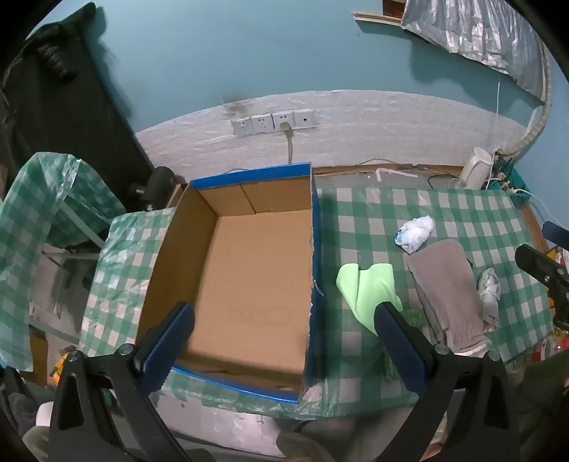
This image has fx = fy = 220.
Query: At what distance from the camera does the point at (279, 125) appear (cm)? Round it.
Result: 80 centimetres
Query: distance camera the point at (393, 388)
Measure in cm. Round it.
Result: 22 centimetres
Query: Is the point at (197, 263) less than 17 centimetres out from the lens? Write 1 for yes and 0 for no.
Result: 0
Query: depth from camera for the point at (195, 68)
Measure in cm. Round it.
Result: 57 centimetres
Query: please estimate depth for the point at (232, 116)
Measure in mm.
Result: 762 millimetres
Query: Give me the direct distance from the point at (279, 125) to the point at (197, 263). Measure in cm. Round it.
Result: 68 centimetres
